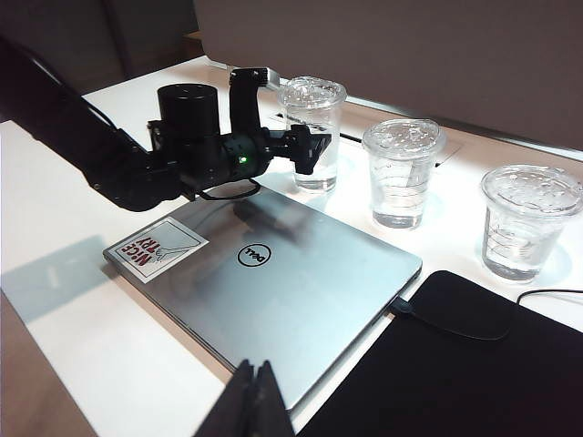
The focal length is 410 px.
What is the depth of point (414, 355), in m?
0.389
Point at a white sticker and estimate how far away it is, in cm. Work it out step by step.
Position in the image: (157, 248)
Opposite edges: (123, 268), (189, 228)
Size in the image = √((189 − 123)² + (268 − 228)²) = 77 px
Real size ≈ 9.5 cm
Depth = focal length × real size / size in the image = 410 × 9.5 / 77 = 50.6 cm
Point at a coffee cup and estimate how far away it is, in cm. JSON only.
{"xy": [314, 107], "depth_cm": 54.5}
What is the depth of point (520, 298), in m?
0.441
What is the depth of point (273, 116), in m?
0.877
